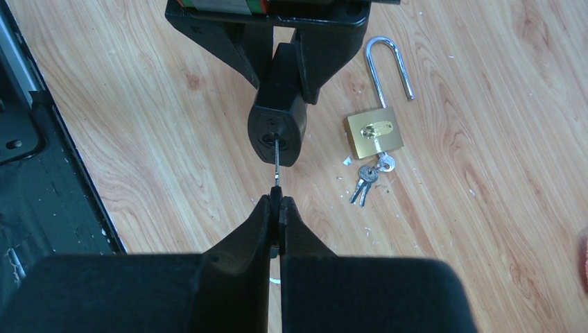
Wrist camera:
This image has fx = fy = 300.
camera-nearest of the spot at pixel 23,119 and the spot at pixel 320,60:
The spot at pixel 320,60.
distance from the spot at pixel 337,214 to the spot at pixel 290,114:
19 centimeters.
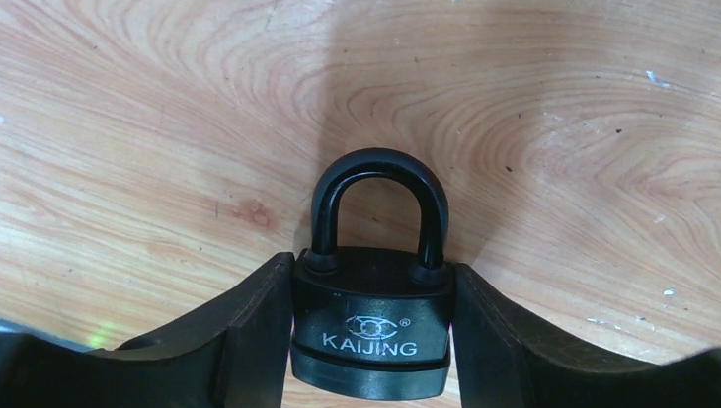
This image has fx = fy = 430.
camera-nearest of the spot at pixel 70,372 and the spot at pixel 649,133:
The spot at pixel 70,372.
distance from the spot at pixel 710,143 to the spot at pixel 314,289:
12 centimeters.
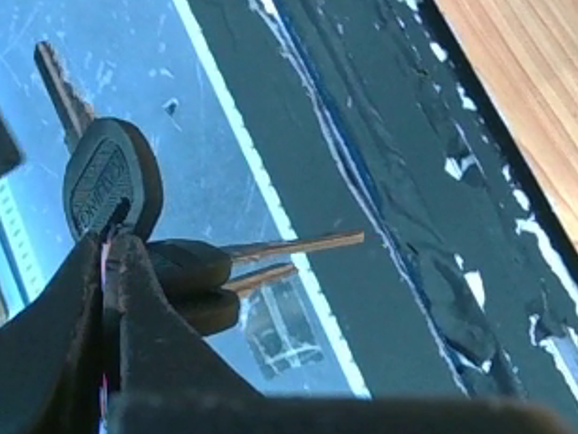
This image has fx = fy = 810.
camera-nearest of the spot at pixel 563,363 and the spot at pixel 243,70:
The spot at pixel 563,363.
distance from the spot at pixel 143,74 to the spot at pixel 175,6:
6 centimeters.
